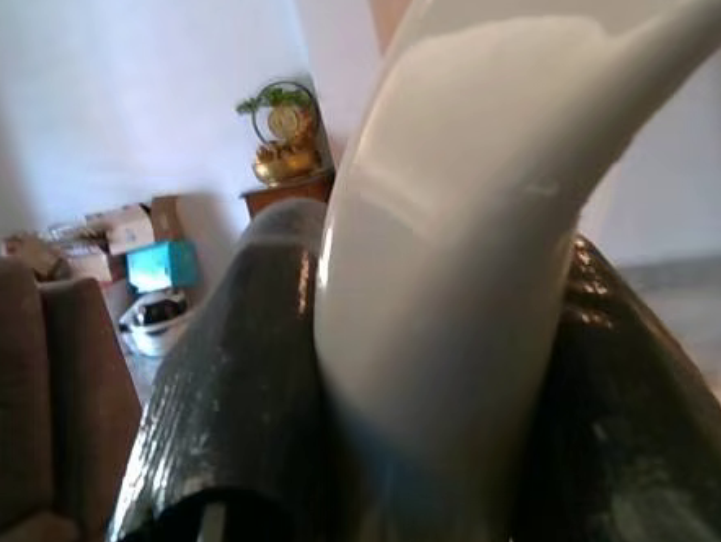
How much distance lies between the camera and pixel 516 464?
6.6cm

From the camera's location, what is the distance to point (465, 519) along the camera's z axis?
0.065m

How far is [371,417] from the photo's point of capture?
6.2cm

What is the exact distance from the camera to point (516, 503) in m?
0.068

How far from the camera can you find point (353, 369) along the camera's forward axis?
2.44 inches

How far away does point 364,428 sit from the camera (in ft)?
0.206

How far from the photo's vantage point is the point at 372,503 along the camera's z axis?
0.065 meters
